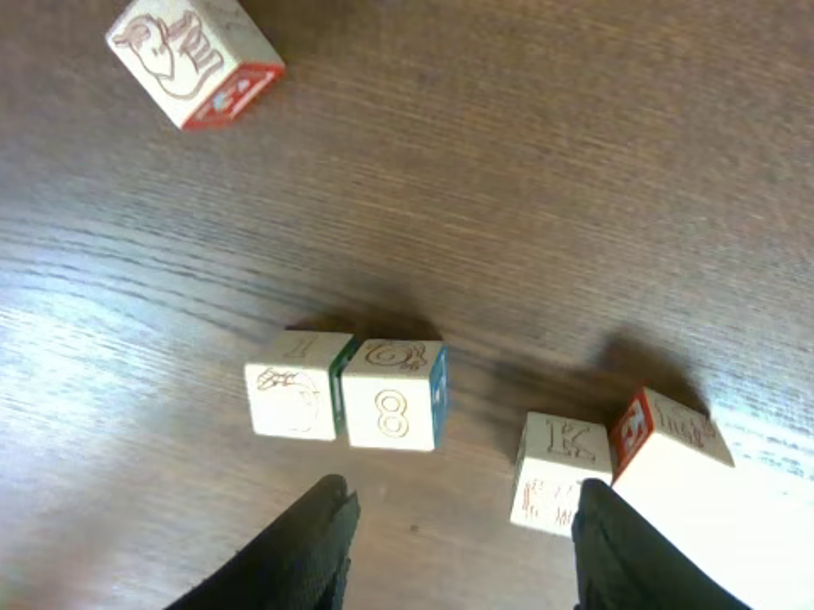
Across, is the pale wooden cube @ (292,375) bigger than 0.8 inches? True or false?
true
